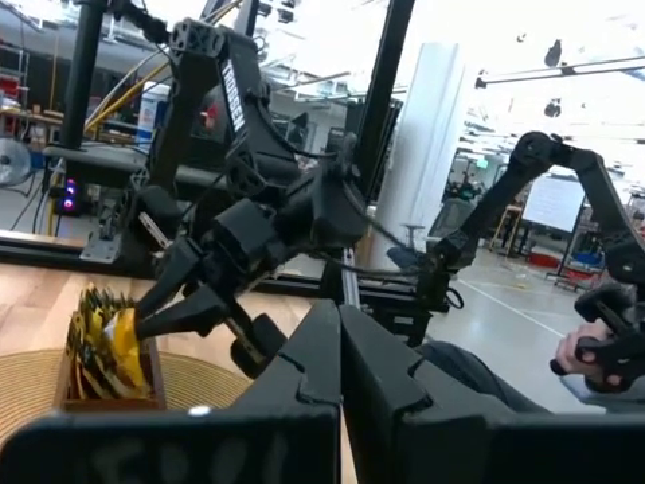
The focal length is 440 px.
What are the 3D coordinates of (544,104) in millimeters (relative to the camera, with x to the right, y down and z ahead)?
(2257, -1402, 4521)

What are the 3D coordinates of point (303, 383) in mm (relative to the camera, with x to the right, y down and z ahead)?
(-3, 21, 65)

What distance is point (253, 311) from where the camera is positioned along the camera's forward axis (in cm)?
67.2

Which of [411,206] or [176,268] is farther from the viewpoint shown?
[411,206]

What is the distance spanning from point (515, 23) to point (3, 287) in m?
5.010

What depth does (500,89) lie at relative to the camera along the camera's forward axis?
4.620 m

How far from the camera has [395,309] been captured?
87.0 cm

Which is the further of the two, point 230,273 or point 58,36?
point 58,36

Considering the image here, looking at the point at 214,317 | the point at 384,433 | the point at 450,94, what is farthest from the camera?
the point at 450,94

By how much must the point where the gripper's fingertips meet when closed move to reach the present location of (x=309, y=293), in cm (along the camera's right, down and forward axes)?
(-2.9, 7.4, 68.1)

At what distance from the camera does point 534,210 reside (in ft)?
14.602

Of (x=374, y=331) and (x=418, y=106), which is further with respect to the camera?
(x=418, y=106)

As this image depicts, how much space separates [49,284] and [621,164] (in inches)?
201.19

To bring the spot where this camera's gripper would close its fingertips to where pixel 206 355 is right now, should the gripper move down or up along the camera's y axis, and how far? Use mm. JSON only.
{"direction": "down", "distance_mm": 108}

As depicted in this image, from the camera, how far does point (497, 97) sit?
463.6cm

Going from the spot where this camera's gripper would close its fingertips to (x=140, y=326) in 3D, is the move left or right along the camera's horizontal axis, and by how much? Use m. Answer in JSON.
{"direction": "left", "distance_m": 0.154}

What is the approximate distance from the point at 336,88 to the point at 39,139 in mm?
2865

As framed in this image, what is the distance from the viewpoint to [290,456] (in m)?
0.036

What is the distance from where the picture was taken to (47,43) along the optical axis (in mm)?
3764

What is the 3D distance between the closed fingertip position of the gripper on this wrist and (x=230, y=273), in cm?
26.0

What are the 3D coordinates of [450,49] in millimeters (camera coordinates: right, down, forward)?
(1007, -1520, 3476)

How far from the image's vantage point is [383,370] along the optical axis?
0.236 feet

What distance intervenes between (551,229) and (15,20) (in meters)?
5.368

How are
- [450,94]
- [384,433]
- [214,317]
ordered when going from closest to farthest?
[384,433]
[214,317]
[450,94]

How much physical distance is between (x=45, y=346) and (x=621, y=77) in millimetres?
5201

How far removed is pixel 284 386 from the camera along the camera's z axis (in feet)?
0.211

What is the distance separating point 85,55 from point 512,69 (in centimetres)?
459.4
